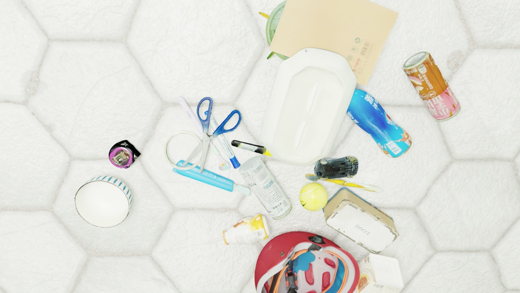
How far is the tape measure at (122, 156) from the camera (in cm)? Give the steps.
Opposite edges: (112, 164), (132, 144)
True span ≈ 6.1 cm
Span in the image = √((132 - 112)² + (164 - 144)²) = 28 px
Focal length ≈ 370 px
Depth = focal length × true span / span in the image = 370 × 6.1 / 28 = 80.6 cm
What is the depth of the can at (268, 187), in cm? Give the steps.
Opposite edges: (246, 160), (284, 216)
True span ≈ 15.4 cm
Span in the image = √((284 - 246)² + (216 - 160)²) = 68 px
Depth = focal length × true span / span in the image = 370 × 15.4 / 68 = 83.8 cm
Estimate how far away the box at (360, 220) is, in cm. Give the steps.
Opposite edges: (328, 200), (391, 242)
True span ≈ 17.8 cm
Span in the image = √((391 - 328)² + (242 - 200)²) = 76 px
Depth = focal length × true span / span in the image = 370 × 17.8 / 76 = 86.7 cm
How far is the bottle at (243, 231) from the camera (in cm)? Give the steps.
Opposite edges: (223, 237), (268, 225)
True span ≈ 11.2 cm
Span in the image = √((268 - 223)² + (237 - 225)²) = 47 px
Depth = focal length × true span / span in the image = 370 × 11.2 / 47 = 88.2 cm
